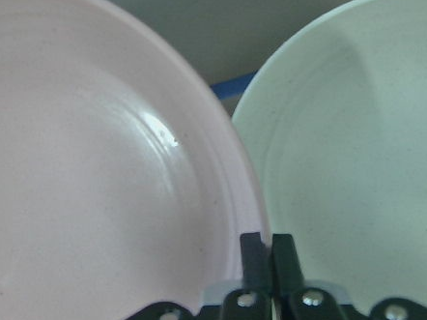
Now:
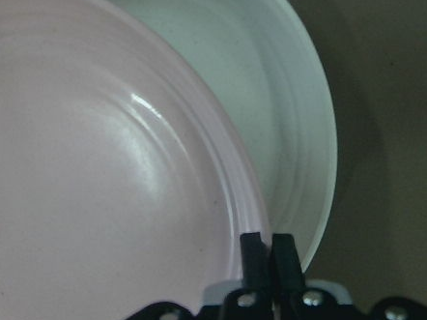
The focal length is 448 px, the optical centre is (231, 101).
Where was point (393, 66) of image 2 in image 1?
out of view
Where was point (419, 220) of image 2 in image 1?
out of view
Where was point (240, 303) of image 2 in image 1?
on the gripper
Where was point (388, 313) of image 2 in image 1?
on the gripper
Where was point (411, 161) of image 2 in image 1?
out of view
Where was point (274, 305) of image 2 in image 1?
on the gripper
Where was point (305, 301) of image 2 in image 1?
on the gripper
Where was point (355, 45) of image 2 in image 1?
out of view
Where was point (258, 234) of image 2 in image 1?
on the gripper
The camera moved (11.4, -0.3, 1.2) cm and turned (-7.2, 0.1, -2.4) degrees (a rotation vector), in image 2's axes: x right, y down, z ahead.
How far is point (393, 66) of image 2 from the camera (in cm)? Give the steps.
Same point in image 1: out of view, so can't triangulate
Depth by eye ≈ 19.3 cm
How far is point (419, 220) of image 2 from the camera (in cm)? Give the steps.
Same point in image 1: out of view, so can't triangulate
Depth by eye ≈ 19.5 cm
